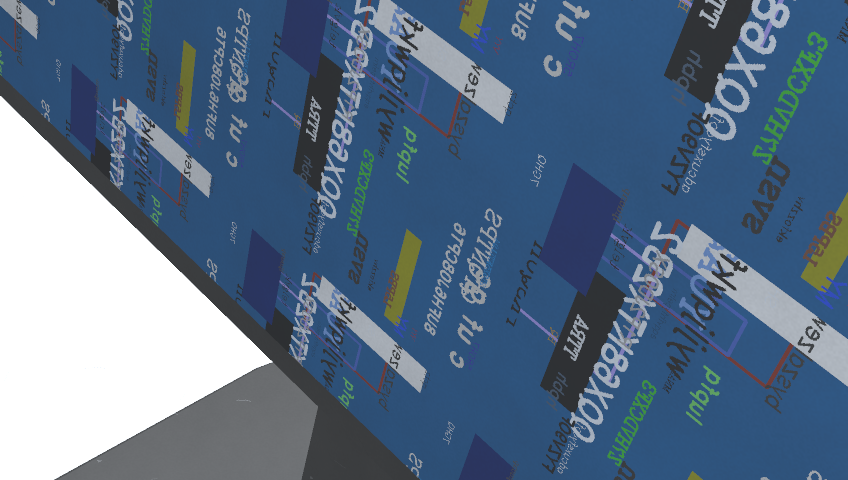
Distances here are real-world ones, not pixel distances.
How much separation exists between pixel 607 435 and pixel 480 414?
45 millimetres

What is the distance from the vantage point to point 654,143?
0.893 ft

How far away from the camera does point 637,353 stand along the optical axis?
0.299m

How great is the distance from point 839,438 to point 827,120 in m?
0.070

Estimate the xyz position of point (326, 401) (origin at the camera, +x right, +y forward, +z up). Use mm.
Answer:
(-31, 406, -51)

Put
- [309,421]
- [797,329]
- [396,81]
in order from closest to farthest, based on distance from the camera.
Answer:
[797,329]
[396,81]
[309,421]

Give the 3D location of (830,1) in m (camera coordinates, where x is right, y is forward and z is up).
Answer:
(0.073, 0.231, 0.043)

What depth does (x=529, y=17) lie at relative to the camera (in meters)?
0.284

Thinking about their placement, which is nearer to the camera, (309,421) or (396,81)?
(396,81)

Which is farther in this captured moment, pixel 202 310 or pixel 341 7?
pixel 202 310

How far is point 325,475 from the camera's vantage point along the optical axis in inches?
17.45

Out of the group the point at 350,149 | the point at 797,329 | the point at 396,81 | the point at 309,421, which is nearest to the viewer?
the point at 797,329

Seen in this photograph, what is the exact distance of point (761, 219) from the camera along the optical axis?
0.853 ft

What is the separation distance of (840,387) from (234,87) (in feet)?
0.643

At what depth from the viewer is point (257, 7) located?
0.354 metres

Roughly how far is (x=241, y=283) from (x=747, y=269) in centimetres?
19.5

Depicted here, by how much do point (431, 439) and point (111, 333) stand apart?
242 millimetres

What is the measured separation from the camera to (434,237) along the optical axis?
0.336 m

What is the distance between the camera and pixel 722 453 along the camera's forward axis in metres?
0.292

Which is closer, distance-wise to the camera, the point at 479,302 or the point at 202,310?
the point at 479,302

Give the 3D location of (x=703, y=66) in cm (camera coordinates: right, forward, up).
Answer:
(5.6, 25.6, 3.5)

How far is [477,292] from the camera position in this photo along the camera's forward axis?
33.2cm
